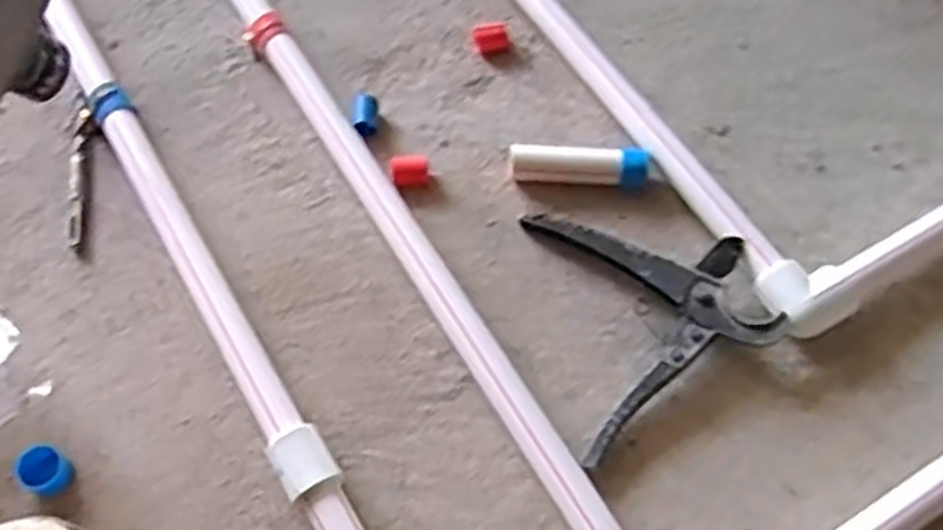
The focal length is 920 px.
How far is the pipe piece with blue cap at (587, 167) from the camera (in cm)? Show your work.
Edge pixels: (509, 162), (650, 167)
Physical size across the view ~ 10.2 cm
Size in the image = sqrt((650 - 509)**2 + (167 - 162)**2) = 141 px
Distance = focal length * physical size / size in the image = 920 * 10.2 / 141 = 66.6 cm
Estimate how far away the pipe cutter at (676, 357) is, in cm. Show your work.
Edge pixels: (520, 218), (784, 334)
Physical size across the view ~ 19.4 cm
Size in the image = sqrt((784 - 520)**2 + (334 - 218)**2) = 288 px
Distance = focal length * physical size / size in the image = 920 * 19.4 / 288 = 62.0 cm
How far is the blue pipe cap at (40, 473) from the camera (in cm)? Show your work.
Edge pixels: (23, 450), (63, 490)
Physical size across the view ~ 3.7 cm
Size in the image = sqrt((63 - 23)**2 + (490 - 450)**2) = 57 px
Distance = focal length * physical size / size in the image = 920 * 3.7 / 57 = 59.7 cm
